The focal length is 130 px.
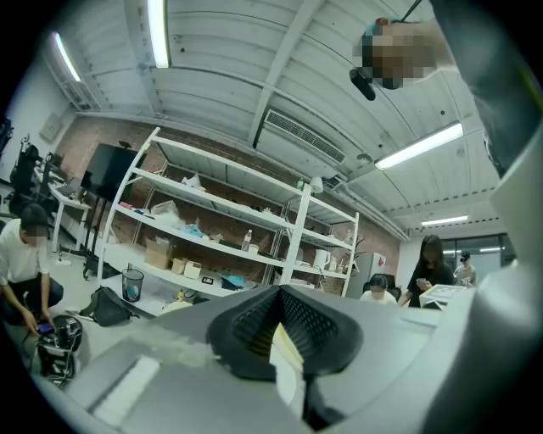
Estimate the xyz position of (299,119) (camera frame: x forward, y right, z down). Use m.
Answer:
(1.499, 0.345, -1.406)

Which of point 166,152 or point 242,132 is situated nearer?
point 166,152

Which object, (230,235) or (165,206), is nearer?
(165,206)

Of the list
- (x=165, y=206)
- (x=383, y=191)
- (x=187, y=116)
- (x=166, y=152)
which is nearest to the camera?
(x=165, y=206)

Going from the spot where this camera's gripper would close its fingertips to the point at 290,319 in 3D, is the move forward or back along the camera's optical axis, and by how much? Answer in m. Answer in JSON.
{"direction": "back", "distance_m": 0.020}

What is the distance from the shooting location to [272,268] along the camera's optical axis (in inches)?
69.72

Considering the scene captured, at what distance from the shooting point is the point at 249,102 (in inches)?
54.88

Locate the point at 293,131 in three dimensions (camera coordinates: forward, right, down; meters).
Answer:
(1.457, 0.244, -1.140)

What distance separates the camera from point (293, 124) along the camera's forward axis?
1.38 m

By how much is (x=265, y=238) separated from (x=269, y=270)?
1.536ft

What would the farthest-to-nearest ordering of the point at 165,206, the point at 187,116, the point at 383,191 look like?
the point at 383,191
the point at 187,116
the point at 165,206

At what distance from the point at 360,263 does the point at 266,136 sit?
2602 millimetres

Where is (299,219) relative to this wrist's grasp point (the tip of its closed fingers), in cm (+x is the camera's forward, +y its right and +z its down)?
(128.4, 27.5, -5.9)

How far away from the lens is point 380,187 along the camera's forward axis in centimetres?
214.8

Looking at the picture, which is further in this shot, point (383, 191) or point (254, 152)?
point (383, 191)

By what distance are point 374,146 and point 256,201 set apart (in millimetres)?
1956

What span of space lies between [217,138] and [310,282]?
110.69 inches

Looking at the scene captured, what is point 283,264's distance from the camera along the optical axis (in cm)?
126.3

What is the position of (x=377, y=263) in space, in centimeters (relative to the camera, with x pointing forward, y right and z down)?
(187.3, 184.7, 78.5)

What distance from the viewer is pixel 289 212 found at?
2.04 meters

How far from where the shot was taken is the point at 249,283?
1.42 metres

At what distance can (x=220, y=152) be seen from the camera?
5.977ft

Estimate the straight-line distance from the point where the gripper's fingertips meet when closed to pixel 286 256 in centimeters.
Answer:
180.6

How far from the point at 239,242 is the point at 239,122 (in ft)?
6.25

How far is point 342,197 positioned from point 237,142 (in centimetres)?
210.7

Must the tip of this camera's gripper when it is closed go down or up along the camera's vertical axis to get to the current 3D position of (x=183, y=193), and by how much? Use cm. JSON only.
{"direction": "up", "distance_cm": 35.5}

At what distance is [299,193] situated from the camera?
143.7 cm
